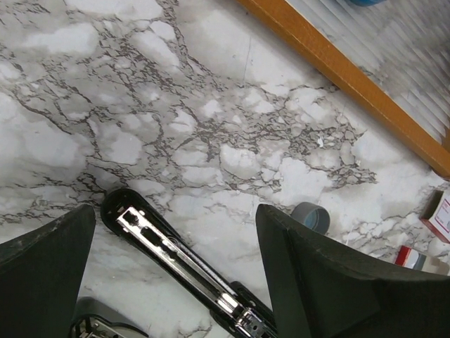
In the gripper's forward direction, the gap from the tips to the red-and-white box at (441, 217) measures 10.0 cm.
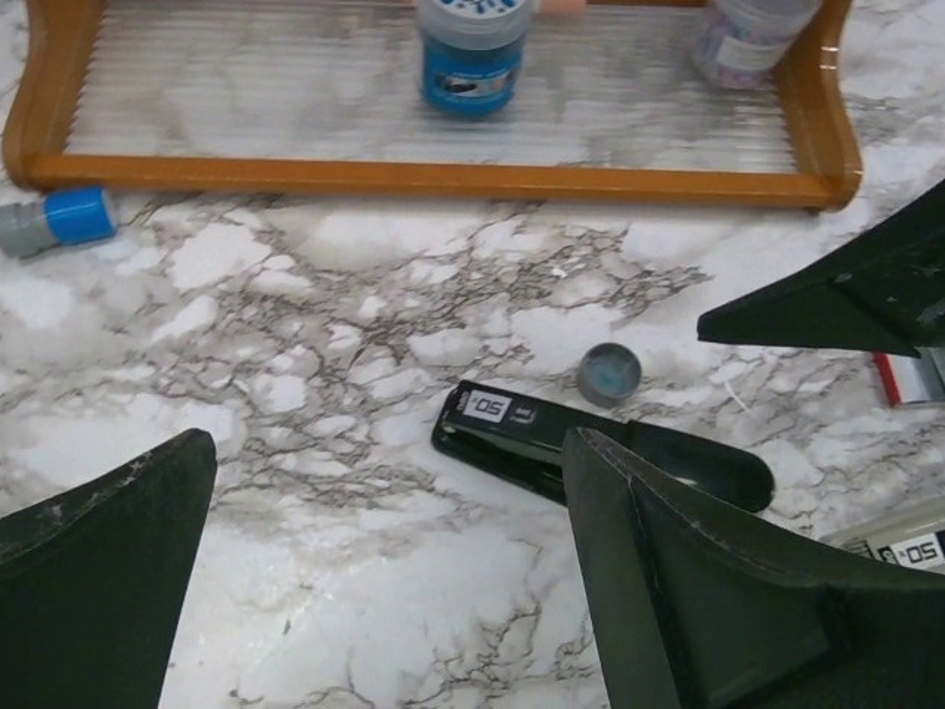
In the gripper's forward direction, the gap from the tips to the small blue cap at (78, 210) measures 21.3 cm.
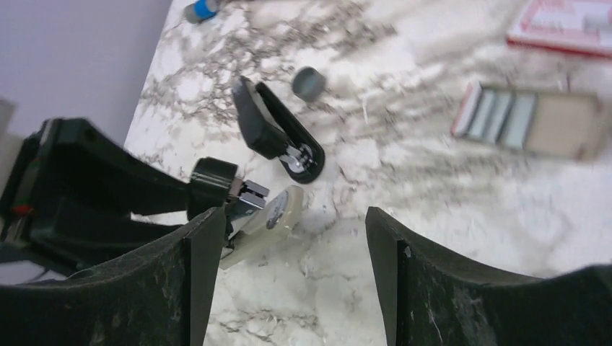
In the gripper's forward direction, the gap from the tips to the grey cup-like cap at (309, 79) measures 19.8 cm.
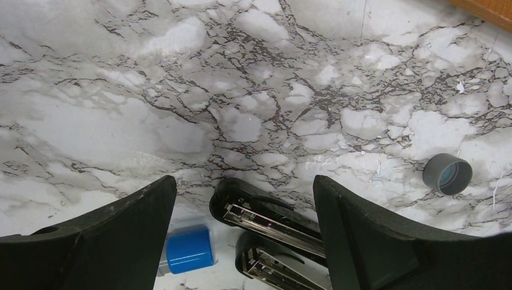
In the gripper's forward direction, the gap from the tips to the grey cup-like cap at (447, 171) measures 4.6 cm.
